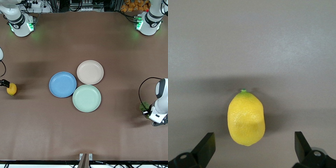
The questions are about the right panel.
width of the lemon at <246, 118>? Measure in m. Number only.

0.058

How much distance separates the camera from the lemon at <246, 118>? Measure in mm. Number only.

204

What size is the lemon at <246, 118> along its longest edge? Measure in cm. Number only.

9.5

